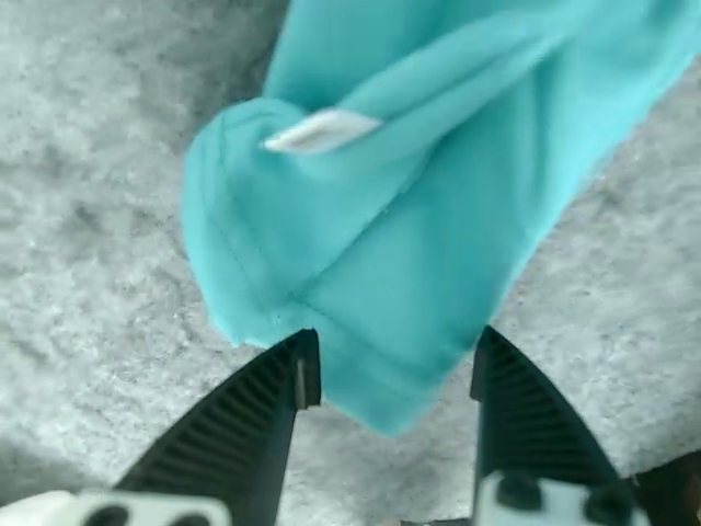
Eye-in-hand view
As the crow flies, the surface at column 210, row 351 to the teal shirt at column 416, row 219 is 0.09m.
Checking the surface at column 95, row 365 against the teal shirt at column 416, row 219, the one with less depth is the teal shirt at column 416, row 219.
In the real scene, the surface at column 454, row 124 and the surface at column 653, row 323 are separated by 0.12m, point to point.
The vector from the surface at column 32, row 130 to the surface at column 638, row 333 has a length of 0.20m.
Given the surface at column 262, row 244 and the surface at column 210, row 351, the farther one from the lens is the surface at column 210, row 351.
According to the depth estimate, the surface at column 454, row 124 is 0.11m from the camera.
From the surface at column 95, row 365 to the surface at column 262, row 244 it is 0.09m.
